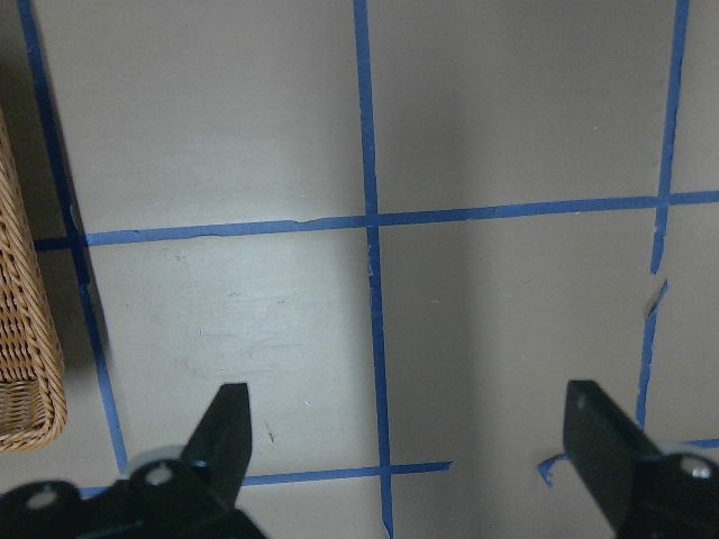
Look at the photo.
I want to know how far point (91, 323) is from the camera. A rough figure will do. 17 inches.
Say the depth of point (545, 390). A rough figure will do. 18 inches.
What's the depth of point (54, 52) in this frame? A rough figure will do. 15 inches.
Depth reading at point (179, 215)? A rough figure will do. 16 inches.
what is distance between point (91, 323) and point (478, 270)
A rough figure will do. 13 inches.
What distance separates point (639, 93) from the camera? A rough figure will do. 16 inches.
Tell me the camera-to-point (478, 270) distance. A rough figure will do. 17 inches.
